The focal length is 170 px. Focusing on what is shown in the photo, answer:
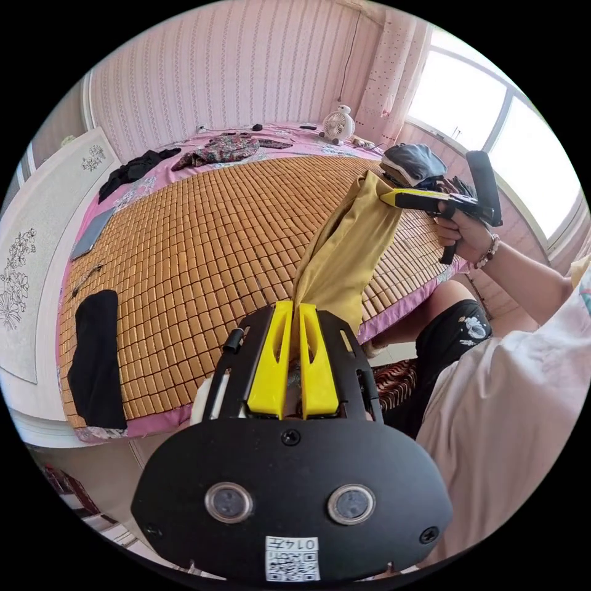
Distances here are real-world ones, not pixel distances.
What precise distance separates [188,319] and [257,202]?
0.43m

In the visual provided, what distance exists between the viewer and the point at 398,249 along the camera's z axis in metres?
0.50

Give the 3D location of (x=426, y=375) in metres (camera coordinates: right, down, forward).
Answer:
(0.295, 0.170, 0.308)

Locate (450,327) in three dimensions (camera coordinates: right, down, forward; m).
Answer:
(0.389, 0.066, 0.336)

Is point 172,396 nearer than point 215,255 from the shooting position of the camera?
Yes

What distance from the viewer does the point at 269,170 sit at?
2.100 feet

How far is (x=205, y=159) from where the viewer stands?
63.0 centimetres

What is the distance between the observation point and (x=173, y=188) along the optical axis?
543mm

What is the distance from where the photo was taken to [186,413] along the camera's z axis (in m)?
0.26

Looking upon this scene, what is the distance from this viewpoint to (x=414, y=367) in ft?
1.23

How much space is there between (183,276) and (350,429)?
0.45 metres

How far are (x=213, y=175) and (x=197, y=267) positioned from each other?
539 mm

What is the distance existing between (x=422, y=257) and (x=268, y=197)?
1.903ft

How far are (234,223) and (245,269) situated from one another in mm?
180

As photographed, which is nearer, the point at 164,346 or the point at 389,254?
the point at 164,346

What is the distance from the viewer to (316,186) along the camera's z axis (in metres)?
0.61

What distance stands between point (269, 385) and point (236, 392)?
0.01m

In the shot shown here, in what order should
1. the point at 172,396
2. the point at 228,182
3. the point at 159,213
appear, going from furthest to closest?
1. the point at 228,182
2. the point at 159,213
3. the point at 172,396

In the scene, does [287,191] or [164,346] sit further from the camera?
[287,191]

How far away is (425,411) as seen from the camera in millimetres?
232

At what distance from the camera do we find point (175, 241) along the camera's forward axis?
418 mm

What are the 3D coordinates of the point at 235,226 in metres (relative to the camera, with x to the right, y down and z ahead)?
(-0.182, -0.217, 0.459)

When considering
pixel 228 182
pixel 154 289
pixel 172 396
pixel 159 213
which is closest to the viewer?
pixel 172 396
